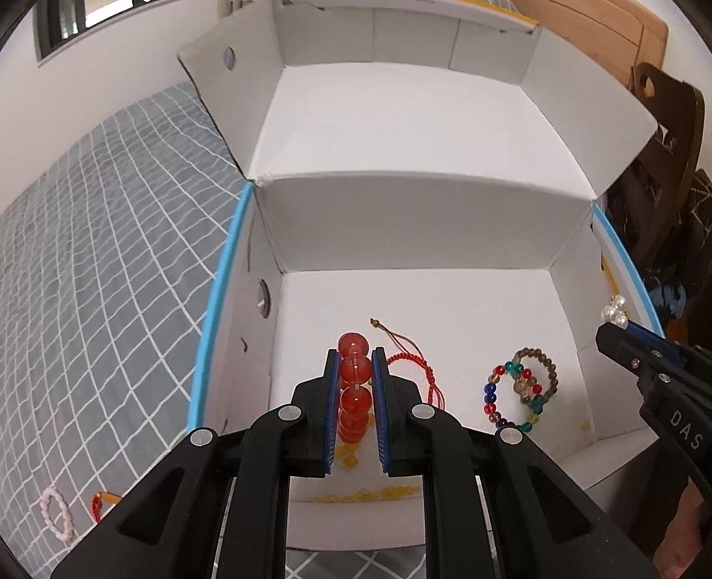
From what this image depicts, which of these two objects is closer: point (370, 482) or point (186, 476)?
point (186, 476)

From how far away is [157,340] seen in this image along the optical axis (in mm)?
239

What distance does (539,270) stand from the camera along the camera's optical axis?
305mm

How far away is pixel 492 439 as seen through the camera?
63mm

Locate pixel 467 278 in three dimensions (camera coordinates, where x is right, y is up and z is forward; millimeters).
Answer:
(121, 12, 294)

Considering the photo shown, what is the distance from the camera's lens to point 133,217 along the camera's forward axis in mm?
370

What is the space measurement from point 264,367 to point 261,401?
3.0cm

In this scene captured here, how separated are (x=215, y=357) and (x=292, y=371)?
0.111 metres

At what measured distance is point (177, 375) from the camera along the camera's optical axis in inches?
8.64

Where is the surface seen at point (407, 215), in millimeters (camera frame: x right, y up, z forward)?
(43, 63, 235)

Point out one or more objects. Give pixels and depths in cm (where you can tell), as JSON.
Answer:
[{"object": "multicoloured bead bracelet", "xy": [519, 388]}, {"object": "bed", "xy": [101, 265]}, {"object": "pink bead bracelet", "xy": [56, 516]}, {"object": "red bead bracelet", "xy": [354, 386]}, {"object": "open white box", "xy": [449, 227], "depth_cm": 24.8}]

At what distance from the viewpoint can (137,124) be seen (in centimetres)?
55.0

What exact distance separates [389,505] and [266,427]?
6.85 inches

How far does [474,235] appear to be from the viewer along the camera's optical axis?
0.256 m

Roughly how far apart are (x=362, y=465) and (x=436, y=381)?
9.5 cm

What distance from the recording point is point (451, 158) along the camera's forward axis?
20.9 cm

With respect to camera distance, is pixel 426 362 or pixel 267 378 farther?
pixel 426 362

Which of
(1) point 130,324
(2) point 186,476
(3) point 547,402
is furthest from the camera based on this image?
(1) point 130,324
